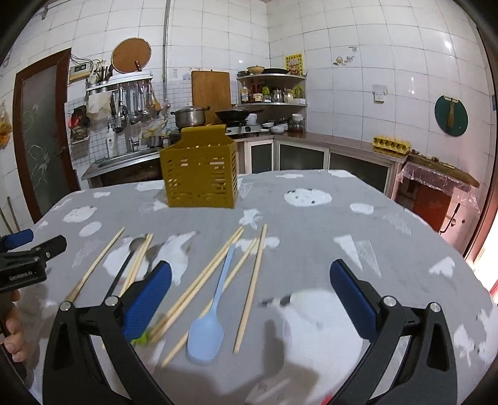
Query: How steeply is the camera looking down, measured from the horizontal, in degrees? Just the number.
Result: 26
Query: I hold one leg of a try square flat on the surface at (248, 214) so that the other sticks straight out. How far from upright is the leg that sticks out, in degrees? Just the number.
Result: 0
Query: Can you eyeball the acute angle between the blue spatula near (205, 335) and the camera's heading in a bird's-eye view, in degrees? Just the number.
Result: 13
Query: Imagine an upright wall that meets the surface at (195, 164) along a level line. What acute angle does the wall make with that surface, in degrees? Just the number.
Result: 1
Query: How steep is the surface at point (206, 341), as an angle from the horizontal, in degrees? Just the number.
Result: 22
